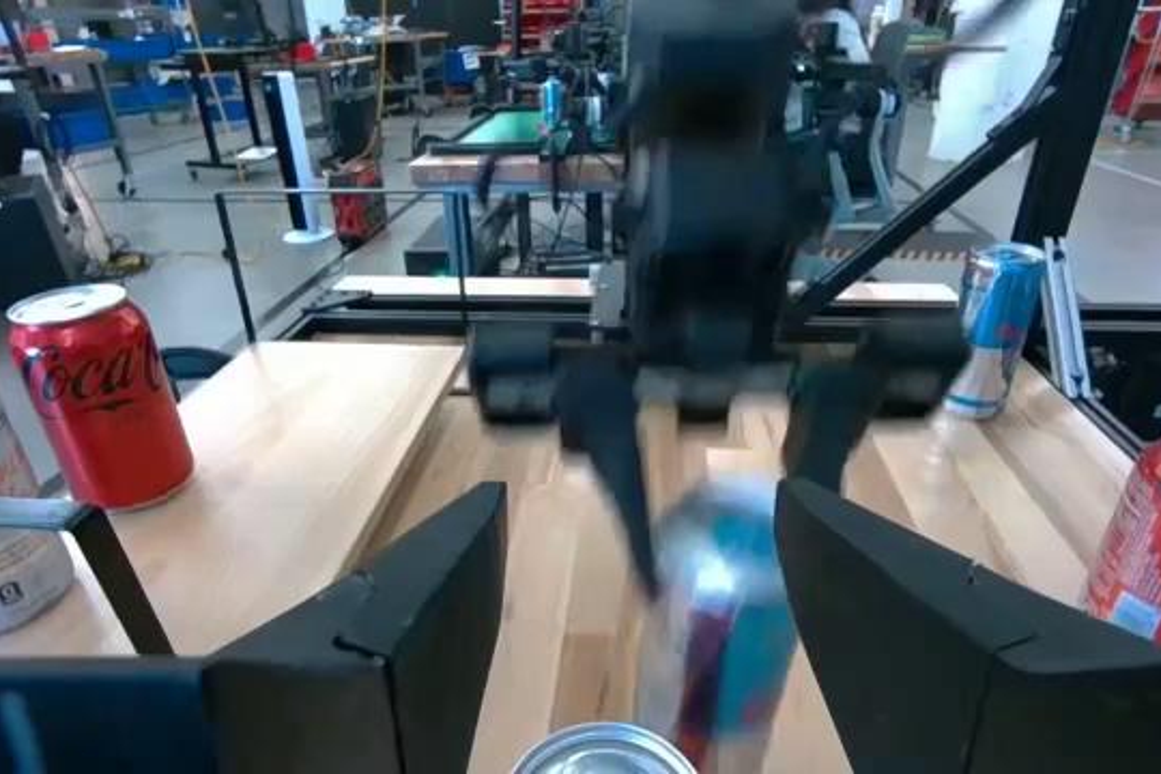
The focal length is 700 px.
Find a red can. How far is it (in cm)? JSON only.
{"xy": [80, 342], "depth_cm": 35.5}
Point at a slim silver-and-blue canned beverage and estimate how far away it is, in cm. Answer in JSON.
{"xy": [1002, 276], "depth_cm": 51.0}
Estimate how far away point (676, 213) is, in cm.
22.6
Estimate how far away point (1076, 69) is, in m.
0.574
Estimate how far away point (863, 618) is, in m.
0.080
